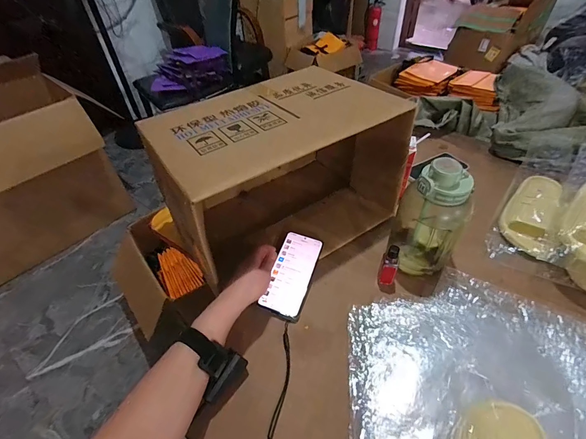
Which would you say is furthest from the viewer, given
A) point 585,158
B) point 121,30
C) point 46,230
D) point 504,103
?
point 121,30

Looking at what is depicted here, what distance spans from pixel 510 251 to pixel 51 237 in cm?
198.1

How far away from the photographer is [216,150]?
1.523 ft

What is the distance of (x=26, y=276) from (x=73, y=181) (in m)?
0.536

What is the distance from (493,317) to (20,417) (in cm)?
149.5

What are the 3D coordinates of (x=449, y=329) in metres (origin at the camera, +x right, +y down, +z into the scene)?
(0.243, 0.171, 0.486)

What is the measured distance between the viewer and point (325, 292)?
1.832 feet

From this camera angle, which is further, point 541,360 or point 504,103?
point 504,103

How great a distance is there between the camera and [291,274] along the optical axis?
1.881 ft

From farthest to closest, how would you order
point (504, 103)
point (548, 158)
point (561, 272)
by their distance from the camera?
point (504, 103)
point (548, 158)
point (561, 272)

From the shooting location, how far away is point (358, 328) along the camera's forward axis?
49.7 cm

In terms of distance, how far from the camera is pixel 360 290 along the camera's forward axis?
1.848ft

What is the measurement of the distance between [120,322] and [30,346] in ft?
1.186

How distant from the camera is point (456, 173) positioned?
1.490ft

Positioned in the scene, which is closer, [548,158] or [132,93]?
[548,158]

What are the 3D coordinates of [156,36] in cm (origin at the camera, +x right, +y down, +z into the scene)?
(-104.8, -140.2, 239.8)

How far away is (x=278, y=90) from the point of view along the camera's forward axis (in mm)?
618

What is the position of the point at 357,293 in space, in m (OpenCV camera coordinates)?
(0.114, 0.132, 0.558)

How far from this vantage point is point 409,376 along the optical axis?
1.462 ft

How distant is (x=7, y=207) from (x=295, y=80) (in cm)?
151.0

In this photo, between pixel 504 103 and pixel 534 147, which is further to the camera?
pixel 504 103

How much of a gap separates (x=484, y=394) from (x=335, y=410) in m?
0.200

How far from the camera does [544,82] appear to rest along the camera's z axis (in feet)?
3.449
